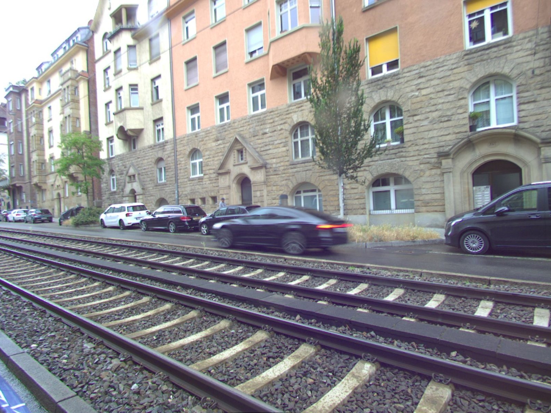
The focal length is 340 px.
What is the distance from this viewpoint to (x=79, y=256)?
10.9 m

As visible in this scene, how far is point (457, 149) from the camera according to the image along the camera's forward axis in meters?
13.9

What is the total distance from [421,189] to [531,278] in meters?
6.64

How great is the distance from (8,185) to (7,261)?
52.0 meters

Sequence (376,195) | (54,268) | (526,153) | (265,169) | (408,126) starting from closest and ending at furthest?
(54,268) < (526,153) < (408,126) < (376,195) < (265,169)

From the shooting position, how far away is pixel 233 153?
21.9 meters

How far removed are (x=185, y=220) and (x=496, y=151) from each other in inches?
556

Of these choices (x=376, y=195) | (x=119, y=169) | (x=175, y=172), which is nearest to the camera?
(x=376, y=195)

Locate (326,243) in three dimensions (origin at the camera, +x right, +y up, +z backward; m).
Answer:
(1.35, -0.94, -9.14)

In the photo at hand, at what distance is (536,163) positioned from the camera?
12530 mm

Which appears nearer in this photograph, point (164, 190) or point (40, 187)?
point (164, 190)

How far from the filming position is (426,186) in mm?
14850

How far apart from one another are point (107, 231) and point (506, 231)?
68.5 feet

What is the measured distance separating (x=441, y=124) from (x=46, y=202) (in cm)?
4742

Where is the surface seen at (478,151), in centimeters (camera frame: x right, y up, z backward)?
(785, 206, -1362)

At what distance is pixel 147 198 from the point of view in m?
28.6

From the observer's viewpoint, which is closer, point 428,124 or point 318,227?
point 318,227

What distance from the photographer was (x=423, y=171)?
14.9 meters

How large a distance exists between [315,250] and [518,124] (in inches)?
370

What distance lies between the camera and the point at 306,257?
9.37 m

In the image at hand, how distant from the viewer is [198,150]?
24.2 meters

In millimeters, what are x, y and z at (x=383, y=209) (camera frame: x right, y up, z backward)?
(5059, -148, -16430)

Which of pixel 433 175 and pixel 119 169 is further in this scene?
pixel 119 169
